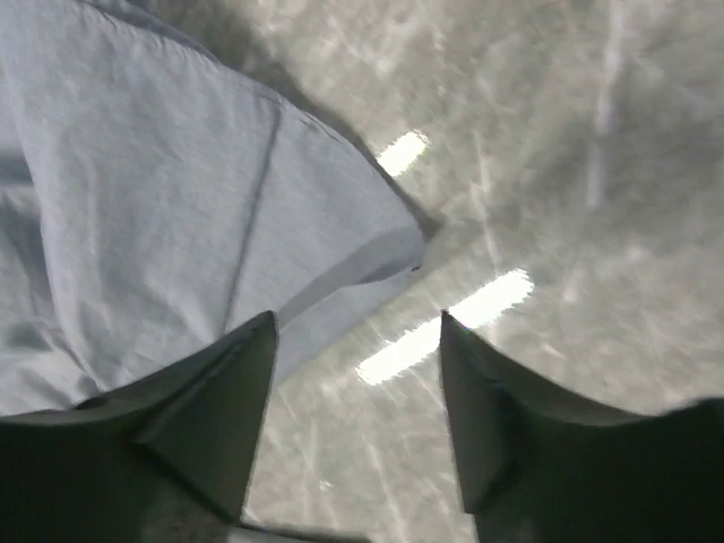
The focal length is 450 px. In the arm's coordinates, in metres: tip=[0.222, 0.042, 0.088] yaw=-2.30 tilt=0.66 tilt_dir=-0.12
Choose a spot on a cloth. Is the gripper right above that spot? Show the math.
Cloth: pixel (177, 204)
Where the gripper would land: (429, 255)
Error right in the image ≈ -0.153 m
Error up in the image ≈ 0.016 m
Image right, in the arm's axes = (cos(yaw), sin(yaw)) = (cos(-2.30), sin(-2.30)) = (-0.666, -0.746)
Image up, in the arm's axes = (-sin(yaw), cos(yaw)) = (0.746, -0.666)
Move = error right * image right + error up * image up = -0.153 * (-0.666, -0.746) + 0.016 * (0.746, -0.666) = (0.114, 0.103) m
Target = tip + move = (0.222, 0.042) + (0.114, 0.103) = (0.336, 0.145) m
Length of the move = sqrt(0.114^2 + 0.103^2) = 0.154 m
Lined up (within 0.02 m)? 0.154 >= 0.02, so no
